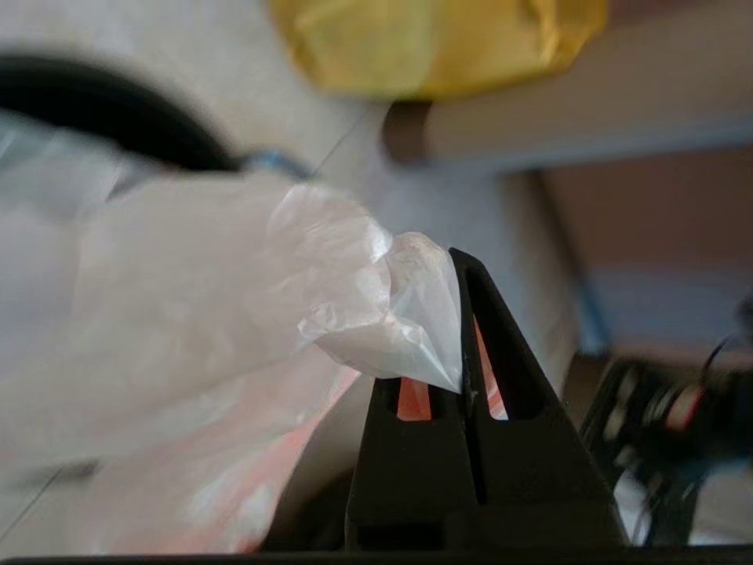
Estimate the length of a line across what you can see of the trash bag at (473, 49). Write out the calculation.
Actual span ~ 38.7 cm
Edges: (289, 49), (580, 49)
Span in the image = 580 - 289 = 291 px
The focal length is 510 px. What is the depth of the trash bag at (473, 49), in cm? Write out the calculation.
Distance = focal length * actual span / span in the image = 510 * 38.7 / 291 = 67.8 cm
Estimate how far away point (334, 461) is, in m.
0.743
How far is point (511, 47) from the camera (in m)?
0.592
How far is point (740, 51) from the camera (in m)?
0.477
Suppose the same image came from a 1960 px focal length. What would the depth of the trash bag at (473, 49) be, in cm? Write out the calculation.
Distance = focal length * actual span / span in the image = 1960 * 38.7 / 291 = 260.7 cm
